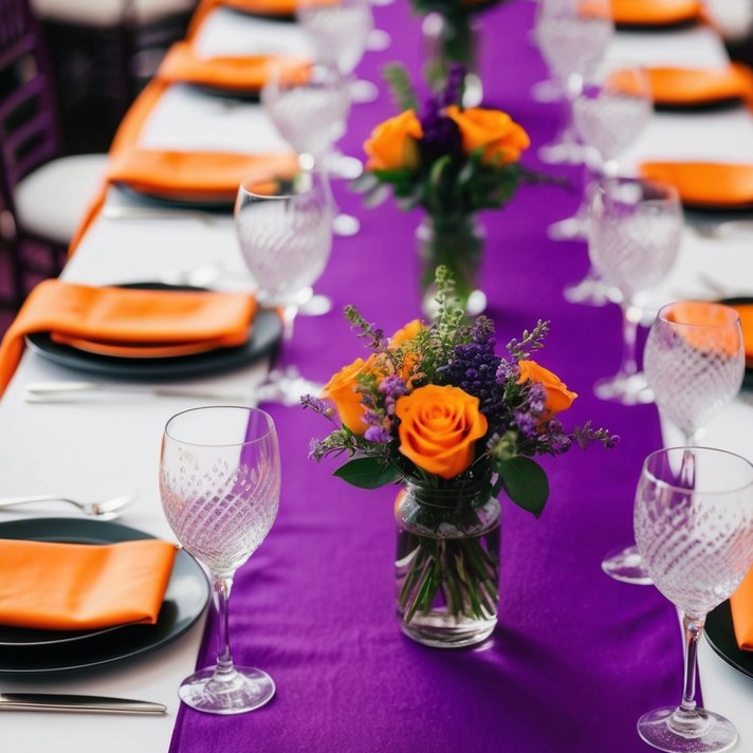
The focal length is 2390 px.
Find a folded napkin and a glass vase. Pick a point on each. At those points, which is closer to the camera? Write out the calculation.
Folded napkin: at (191, 171), depth: about 270.8 cm
Glass vase: at (447, 564), depth: about 181.0 cm
Depths: 181.0 < 270.8
Closer to the camera: glass vase
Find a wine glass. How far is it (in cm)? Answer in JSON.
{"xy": [222, 527], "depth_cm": 174.0}
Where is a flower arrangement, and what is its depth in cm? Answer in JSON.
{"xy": [447, 452], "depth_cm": 170.4}
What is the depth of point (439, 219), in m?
2.336
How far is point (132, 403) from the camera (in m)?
2.188
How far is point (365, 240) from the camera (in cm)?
263.7
